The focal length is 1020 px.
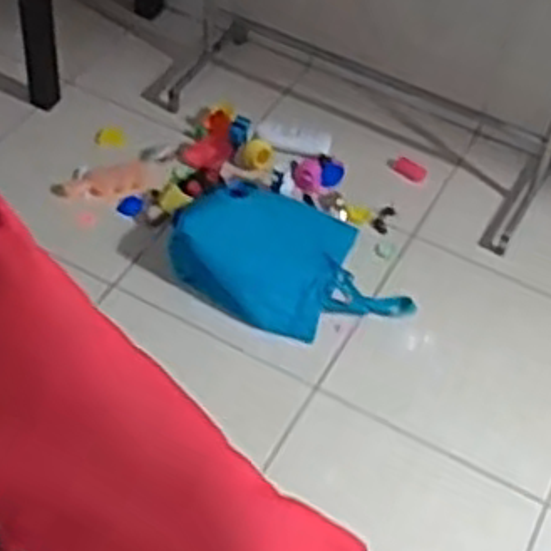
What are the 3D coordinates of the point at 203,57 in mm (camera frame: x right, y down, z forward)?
(-149, -450, 2086)

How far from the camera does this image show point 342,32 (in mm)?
2123

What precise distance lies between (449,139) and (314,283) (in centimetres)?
49.8

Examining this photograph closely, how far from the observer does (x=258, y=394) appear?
1.65 meters

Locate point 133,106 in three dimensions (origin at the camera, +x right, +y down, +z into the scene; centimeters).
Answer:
(-28.8, -34.3, 205.4)

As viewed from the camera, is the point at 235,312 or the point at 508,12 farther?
the point at 508,12

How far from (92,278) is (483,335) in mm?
673

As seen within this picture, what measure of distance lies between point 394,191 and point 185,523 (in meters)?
1.55

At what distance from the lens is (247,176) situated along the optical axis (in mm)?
1979

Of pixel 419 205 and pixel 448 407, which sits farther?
pixel 419 205

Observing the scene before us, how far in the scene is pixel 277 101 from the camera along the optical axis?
2071mm

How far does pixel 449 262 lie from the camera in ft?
6.08

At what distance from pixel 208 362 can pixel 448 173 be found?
2.104 ft

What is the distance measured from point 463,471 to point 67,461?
3.984ft

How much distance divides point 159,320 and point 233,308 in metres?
0.12

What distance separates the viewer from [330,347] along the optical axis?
1.72 metres

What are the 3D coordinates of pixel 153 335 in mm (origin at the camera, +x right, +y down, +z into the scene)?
(-200, 98, 1691)

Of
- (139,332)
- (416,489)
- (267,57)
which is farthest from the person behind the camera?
(267,57)

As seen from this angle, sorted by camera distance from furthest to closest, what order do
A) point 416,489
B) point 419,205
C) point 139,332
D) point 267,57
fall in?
point 267,57, point 419,205, point 139,332, point 416,489

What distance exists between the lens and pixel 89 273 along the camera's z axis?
69.22 inches

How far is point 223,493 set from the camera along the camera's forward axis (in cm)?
48.4

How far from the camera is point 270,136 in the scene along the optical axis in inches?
78.66

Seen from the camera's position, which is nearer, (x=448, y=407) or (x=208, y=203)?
(x=448, y=407)
